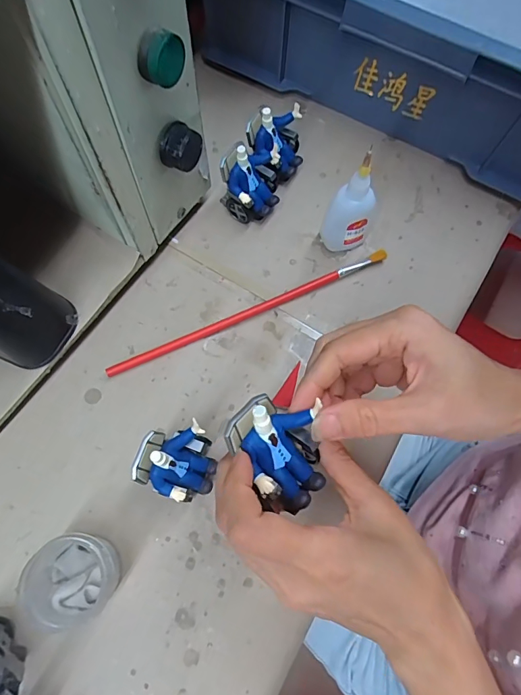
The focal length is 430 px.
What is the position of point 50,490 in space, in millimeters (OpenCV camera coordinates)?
(-158, 108, 326)

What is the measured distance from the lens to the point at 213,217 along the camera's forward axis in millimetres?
405

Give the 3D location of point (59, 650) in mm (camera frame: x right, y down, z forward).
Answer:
(-135, 203, 290)

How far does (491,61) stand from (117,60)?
26.9cm

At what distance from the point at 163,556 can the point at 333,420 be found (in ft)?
0.60

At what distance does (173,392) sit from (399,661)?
0.23 m

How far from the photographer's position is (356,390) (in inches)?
10.47

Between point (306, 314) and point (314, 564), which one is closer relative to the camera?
point (314, 564)

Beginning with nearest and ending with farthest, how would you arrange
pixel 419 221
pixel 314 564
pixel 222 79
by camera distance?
pixel 314 564, pixel 419 221, pixel 222 79

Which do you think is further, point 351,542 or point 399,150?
point 399,150

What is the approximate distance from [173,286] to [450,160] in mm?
304

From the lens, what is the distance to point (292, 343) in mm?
366

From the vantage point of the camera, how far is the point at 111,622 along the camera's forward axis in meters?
0.30

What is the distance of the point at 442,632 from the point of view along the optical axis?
211 millimetres

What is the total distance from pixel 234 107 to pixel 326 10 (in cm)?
16.4

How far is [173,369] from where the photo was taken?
0.35m

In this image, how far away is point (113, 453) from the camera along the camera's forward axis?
334 millimetres

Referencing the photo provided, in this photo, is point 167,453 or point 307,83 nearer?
point 167,453

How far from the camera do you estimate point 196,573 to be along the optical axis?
1.012 ft

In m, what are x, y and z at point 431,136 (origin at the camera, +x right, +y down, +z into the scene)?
(0.166, -0.205, 0.419)

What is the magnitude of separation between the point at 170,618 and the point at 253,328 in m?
0.22

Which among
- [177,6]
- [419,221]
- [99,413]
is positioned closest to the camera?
[177,6]

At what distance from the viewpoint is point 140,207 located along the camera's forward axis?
1.062 ft
